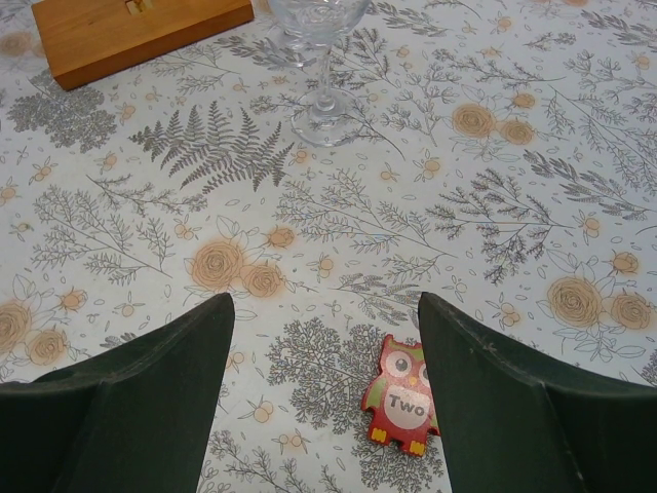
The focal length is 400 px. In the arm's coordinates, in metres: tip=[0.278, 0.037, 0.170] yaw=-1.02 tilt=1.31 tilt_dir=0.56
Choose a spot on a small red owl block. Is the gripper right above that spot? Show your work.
Small red owl block: at (397, 395)
Spot straight below the gripper: (334, 369)
Offset right in the image ≈ 0.043 m
Offset up in the image ≈ -0.020 m
Image right, in the arm's axes = (cos(yaw), sin(yaw)) = (cos(-1.02), sin(-1.02)) = (0.523, -0.852)
Image up, in the arm's axes = (-sin(yaw), cos(yaw)) = (0.852, 0.523)
Move = offset right × image right + offset up × image up = 0.043 × (0.523, -0.852) + (-0.020) × (0.852, 0.523) = (0.005, -0.047) m
Goal = tip + move = (0.278, 0.037) + (0.005, -0.047) = (0.283, -0.010) m
Distance to move = √(0.005² + (-0.047)²) = 0.047 m
Lined up (within 0.02 m)? 0.047 ≥ 0.02, so no
